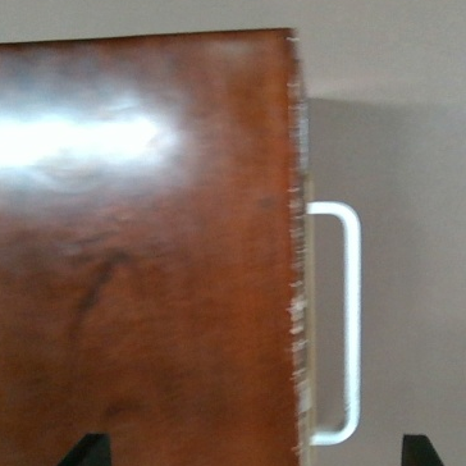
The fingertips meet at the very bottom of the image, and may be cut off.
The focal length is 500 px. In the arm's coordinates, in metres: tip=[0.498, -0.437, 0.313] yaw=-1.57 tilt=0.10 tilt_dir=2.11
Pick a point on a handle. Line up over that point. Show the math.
Handle: pixel (324, 437)
Spot straight below the gripper: (286, 355)
Gap right in the picture ≈ 0.018 m
Gap up in the picture ≈ -0.156 m
Picture right, in the arm's axes = (cos(yaw), sin(yaw)) = (cos(-1.57), sin(-1.57)) = (0.001, -1.000)
Picture up, in the arm's axes = (-sin(yaw), cos(yaw)) = (1.000, 0.001)
Move = gap right × picture right + gap up × picture up = 0.018 × (0.001, -1.000) + (-0.156) × (1.000, 0.001) = (-0.156, -0.018) m
Goal = tip + move = (0.498, -0.437) + (-0.156, -0.018) = (0.342, -0.455) m
Distance to move = √((-0.156)² + (-0.018)²) = 0.157 m
Already lined up (within 0.02 m)? 0.157 ≥ 0.02, so no
